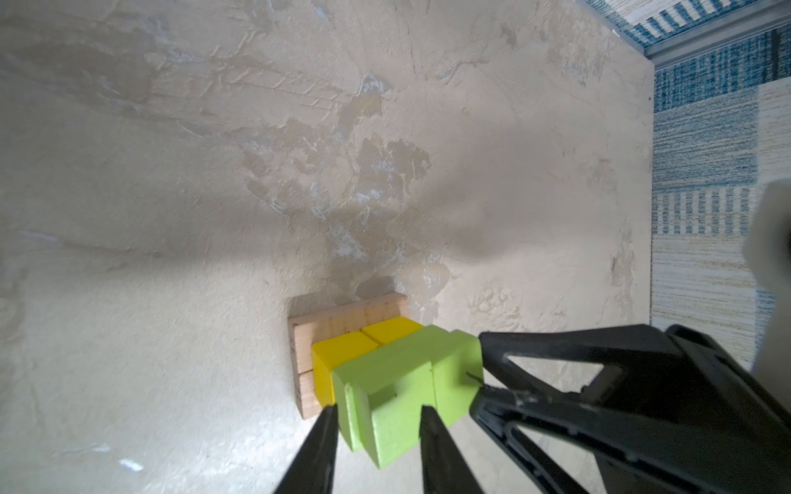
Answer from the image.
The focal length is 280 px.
Query: Is the yellow cube at (336, 350) rightward of where the gripper currently is? Write 1 for yes and 0 for no.
Result: 0
Query: After going 2.8 cm forward, am I still short of the yellow cube at (336, 350)? Write 1 for yes and 0 for no.
Result: 1
